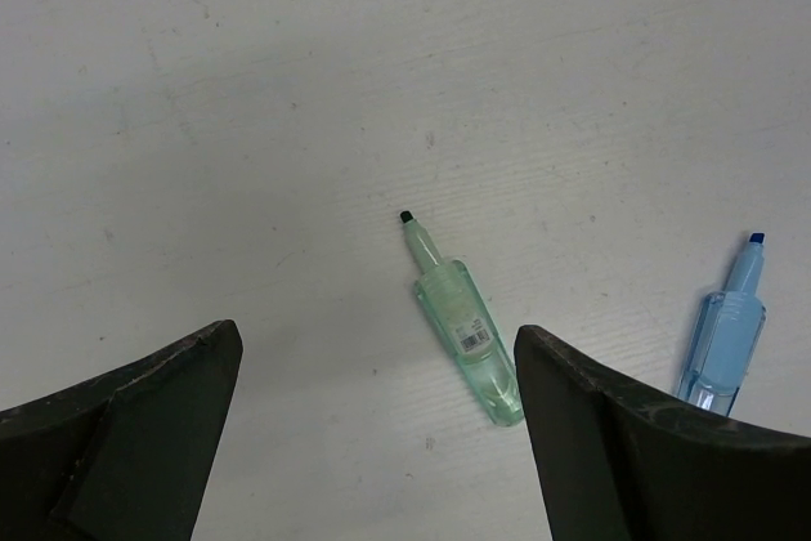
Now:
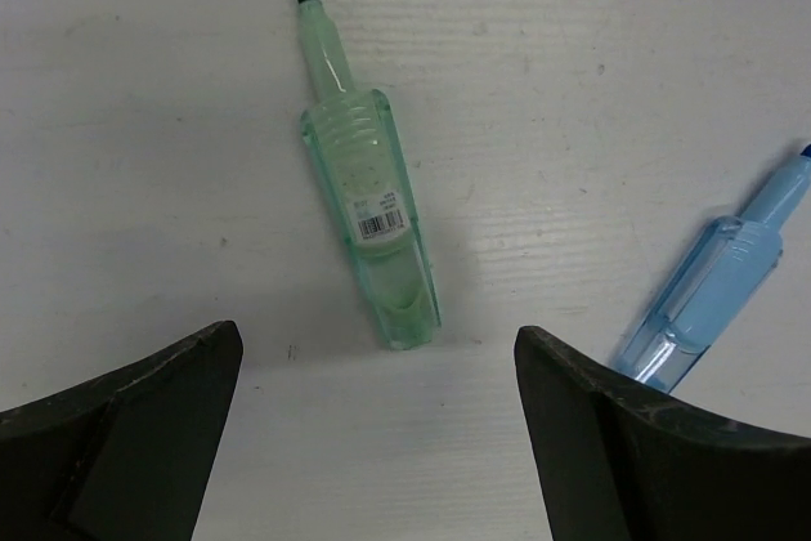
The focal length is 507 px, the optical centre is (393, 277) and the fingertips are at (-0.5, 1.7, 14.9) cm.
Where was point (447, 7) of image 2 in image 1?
[487, 205]
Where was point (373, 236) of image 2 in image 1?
[472, 348]
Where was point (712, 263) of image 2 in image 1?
[713, 326]
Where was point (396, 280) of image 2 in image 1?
[492, 376]
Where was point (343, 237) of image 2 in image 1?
[452, 353]
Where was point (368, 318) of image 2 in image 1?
[480, 408]
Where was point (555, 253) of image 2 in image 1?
[598, 340]
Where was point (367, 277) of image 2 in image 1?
[473, 378]
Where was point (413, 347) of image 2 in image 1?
[513, 423]
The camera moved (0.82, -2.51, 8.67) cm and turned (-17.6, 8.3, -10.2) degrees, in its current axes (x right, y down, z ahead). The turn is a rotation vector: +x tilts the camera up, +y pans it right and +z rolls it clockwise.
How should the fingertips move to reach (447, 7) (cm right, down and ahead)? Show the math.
In image 1: (487, 205)
Lens distortion: too large to triangulate
Depth ≈ 14.8 cm
Right of the camera = (x − centre x) × depth / focal length = (447 − 393) × 14.8 / 507 = 1.6 cm
Down from the camera = (y − centre y) × depth / focal length = (7 − 277) × 14.8 / 507 = -7.9 cm
Offset = (right, down, depth) − fingertips = (1.6, -7.9, 14.8) − (-0.5, 1.7, 14.9) = (2.1, -9.6, -0.1) cm
Would closing now pinch that exact spot? no
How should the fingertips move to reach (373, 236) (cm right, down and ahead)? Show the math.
In image 1: (472, 348)
Lens distortion: small
With the camera's turn undone = (472, 348) rotated by (17.6, -8.3, 10.2) degrees = (398, 198)
Shift in y = 198 − 236 = -38 px
Pixels from centre = 198 − 277 = -79 px
Depth = (focal length × move down − pixels from centre × move ahead) / shift = (507 × (-2.51) − (-79) × 8.67) / (-38) = (-1272.57 − (-684.93)) / (-38) = -587.64 / (-38) = 15.5 cm
Right of the camera = (x − centre x) × depth / focal length = (373 − 393) × 15.5 / 507 = -0.6 cm
Down from the camera = (y − centre y) × depth / focal length = (236 − 277) × 15.5 / 507 = -1.3 cm
Offset = (right, down, depth) − fingertips = (-0.6, -1.3, 15.5) − (-0.5, 1.7, 14.9) = (-0.1, -3.0, 0.6) cm
Would closing now pinch that exact spot? no
